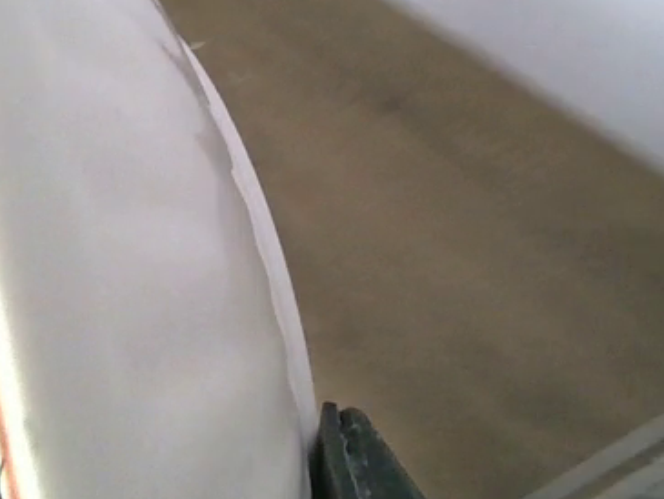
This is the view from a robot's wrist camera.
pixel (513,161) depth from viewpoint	49 cm
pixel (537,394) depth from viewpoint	40 cm
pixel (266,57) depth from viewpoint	57 cm
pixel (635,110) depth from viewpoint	48 cm
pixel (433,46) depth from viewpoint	56 cm
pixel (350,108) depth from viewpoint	53 cm
